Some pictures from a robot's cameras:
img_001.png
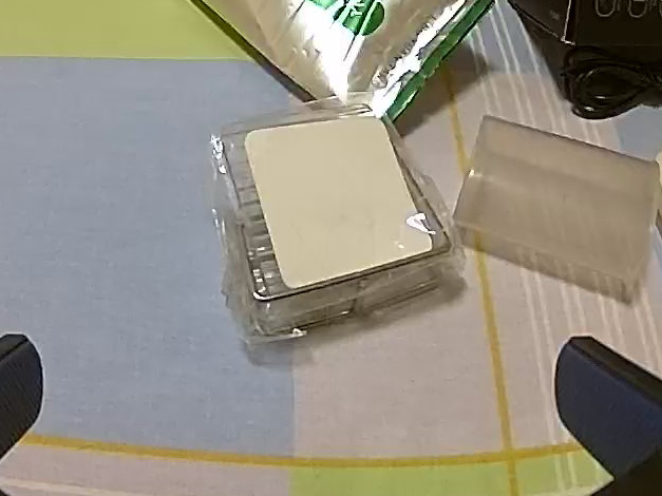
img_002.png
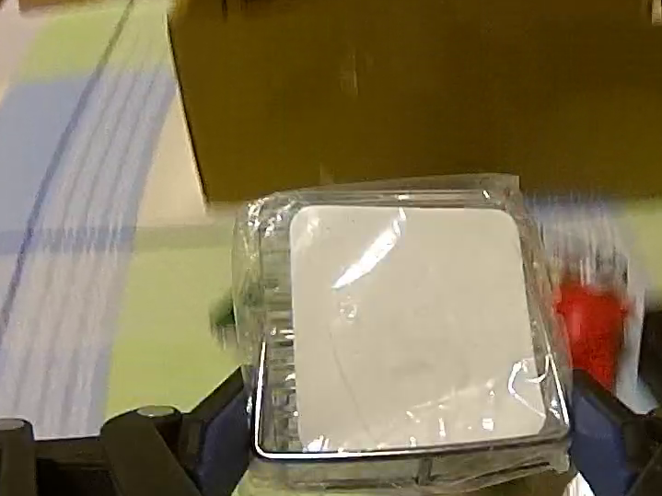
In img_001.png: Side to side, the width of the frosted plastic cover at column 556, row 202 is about 5.3cm.
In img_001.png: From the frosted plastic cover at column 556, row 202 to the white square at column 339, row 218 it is 9.1cm.
